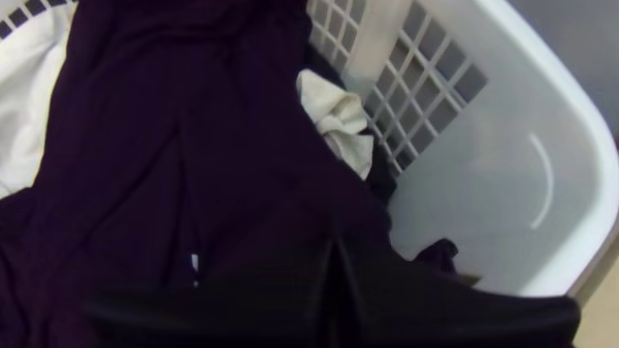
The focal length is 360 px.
Q: How far are the surface at x=127, y=51 and the surface at x=66, y=140 from each other?
A: ~0.09 m
Q: Could you check which is nearer to the camera, the surface at x=108, y=123 or the surface at x=569, y=271?
A: the surface at x=569, y=271
Q: please estimate depth for the surface at x=149, y=2
A: ~0.26 m
Q: Measure the straight-line distance from the surface at x=202, y=44 to the surface at x=569, y=271.
A: ~0.30 m
Q: Need depth of the surface at x=373, y=119 from the camera.
A: ~0.34 m
